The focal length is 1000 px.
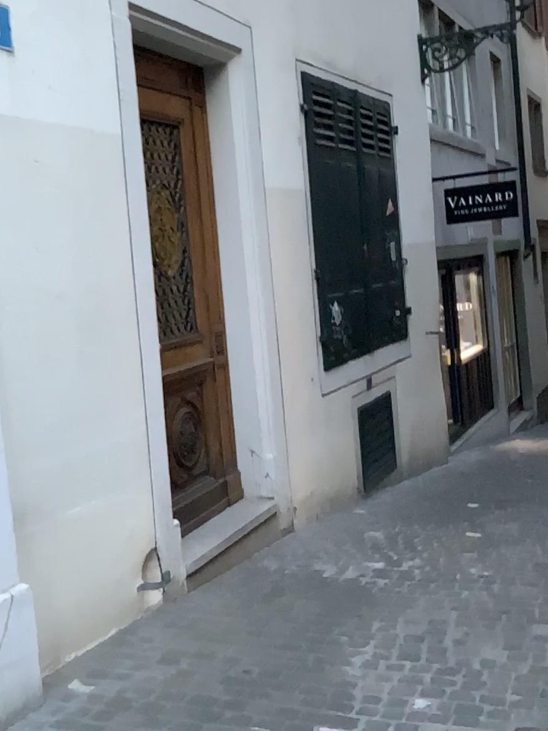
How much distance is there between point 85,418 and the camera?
4.00m

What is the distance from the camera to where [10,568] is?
3.45m

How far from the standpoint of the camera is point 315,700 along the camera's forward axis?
11.4 feet

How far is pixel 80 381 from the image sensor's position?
3.96 meters

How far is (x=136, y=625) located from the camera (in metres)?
4.27

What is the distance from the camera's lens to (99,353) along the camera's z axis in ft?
13.5

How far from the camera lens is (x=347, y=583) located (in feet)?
15.7

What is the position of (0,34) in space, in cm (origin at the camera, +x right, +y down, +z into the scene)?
(-97, -117, 346)

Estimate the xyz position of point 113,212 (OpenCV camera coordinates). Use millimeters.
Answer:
(-689, -655, 4250)

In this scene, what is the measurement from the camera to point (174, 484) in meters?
4.87

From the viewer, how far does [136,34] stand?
459 centimetres

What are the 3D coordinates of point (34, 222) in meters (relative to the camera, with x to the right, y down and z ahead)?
(-0.89, -0.53, 3.65)
